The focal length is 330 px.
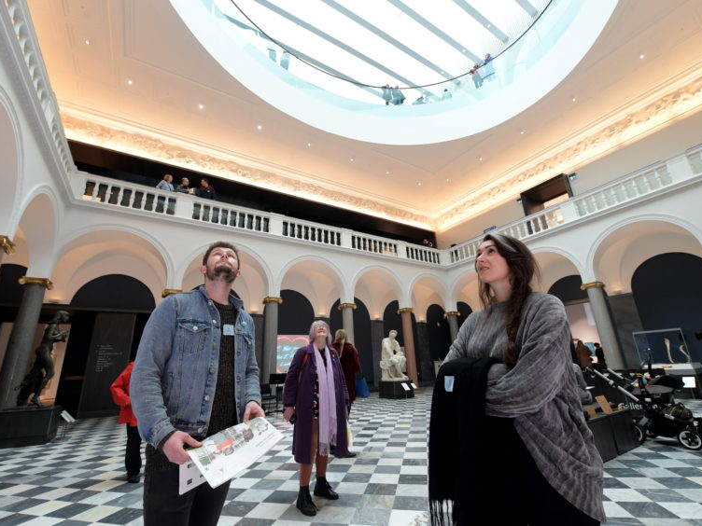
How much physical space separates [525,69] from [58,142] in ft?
48.3

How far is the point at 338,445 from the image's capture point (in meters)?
3.34

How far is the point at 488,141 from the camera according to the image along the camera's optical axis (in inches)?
530

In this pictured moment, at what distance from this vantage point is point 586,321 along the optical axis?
1402 cm

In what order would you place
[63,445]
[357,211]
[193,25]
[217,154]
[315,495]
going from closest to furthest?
[315,495] → [63,445] → [193,25] → [217,154] → [357,211]

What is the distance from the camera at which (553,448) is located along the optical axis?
1.14 metres

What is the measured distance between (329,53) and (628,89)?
35.8ft

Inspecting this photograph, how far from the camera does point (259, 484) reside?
3783 millimetres

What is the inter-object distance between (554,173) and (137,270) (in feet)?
55.4

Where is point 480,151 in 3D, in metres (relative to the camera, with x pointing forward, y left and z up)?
(14.05, -5.64, 4.84)

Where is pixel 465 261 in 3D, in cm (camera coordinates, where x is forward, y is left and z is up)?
(1389, -493, 5)

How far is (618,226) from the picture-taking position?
994 centimetres

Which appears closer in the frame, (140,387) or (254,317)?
(140,387)

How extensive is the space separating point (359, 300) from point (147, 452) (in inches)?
552

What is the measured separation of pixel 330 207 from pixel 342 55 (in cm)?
616

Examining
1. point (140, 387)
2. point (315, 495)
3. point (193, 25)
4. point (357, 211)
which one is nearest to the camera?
point (140, 387)

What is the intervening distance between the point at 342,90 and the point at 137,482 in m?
14.0

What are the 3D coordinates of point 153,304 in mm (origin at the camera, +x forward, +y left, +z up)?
(11297, 6731, -1425)

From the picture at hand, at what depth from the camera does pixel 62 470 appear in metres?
4.54

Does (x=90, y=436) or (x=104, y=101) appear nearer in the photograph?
(x=90, y=436)

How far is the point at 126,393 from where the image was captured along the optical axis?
421cm

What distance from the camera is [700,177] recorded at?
27.4 feet

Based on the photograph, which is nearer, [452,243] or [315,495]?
[315,495]
